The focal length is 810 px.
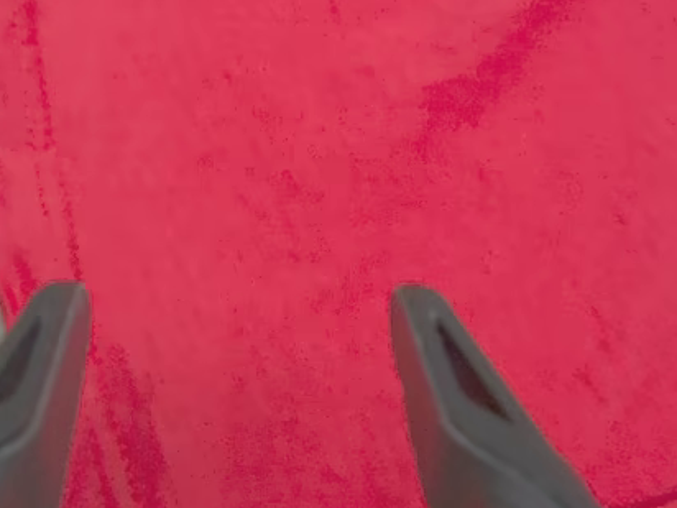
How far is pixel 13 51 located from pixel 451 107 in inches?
3.72

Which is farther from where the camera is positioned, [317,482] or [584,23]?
[584,23]

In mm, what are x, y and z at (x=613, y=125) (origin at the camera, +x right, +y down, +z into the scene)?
(63, -30, 191)

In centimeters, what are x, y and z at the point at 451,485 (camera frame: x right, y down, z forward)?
(1.1, 2.4, 8.4)

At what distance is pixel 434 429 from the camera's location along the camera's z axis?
0.282 feet

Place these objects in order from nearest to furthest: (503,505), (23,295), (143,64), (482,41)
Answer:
(503,505) → (23,295) → (143,64) → (482,41)

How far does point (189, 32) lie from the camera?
6.87 inches

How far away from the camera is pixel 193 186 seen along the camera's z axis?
159 millimetres

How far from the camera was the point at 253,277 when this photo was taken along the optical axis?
154mm

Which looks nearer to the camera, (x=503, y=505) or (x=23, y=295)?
(x=503, y=505)

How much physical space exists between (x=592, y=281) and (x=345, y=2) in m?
0.084

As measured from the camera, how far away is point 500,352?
16.0 cm

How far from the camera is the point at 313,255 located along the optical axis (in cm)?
15.9

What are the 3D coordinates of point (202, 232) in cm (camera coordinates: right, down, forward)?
(-2.6, -0.4, 15.5)

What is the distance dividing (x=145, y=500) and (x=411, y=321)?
63mm

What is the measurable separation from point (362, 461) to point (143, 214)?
2.44 inches

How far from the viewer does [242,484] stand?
0.452 feet

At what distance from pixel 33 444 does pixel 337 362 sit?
0.259 ft

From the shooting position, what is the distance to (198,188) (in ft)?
0.521

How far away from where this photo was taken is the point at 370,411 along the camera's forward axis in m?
0.148

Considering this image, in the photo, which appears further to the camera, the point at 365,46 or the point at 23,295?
the point at 365,46

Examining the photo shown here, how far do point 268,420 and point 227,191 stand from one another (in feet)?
0.152

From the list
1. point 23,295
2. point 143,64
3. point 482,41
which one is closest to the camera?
point 23,295
